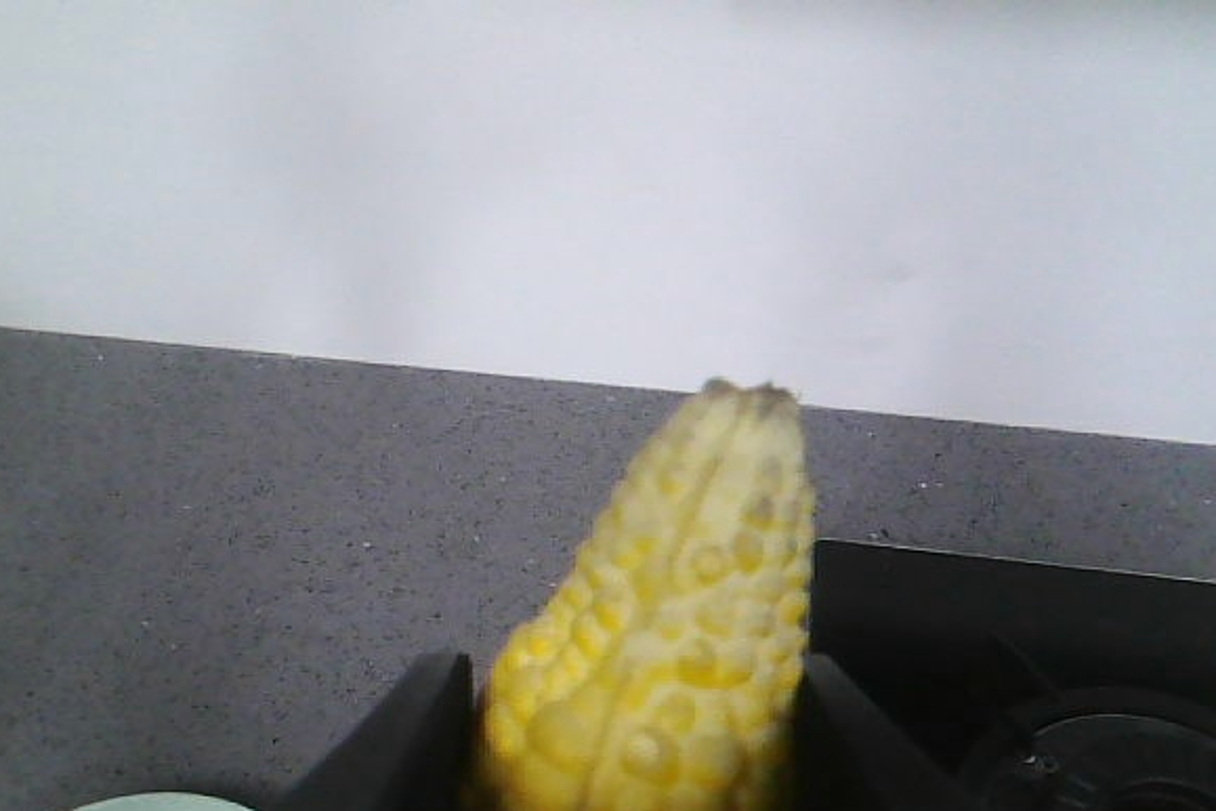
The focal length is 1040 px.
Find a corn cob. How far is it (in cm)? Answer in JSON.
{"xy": [624, 797], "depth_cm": 9.6}
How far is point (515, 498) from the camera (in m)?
0.595
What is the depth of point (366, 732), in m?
0.095
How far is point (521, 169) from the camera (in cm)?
54.6
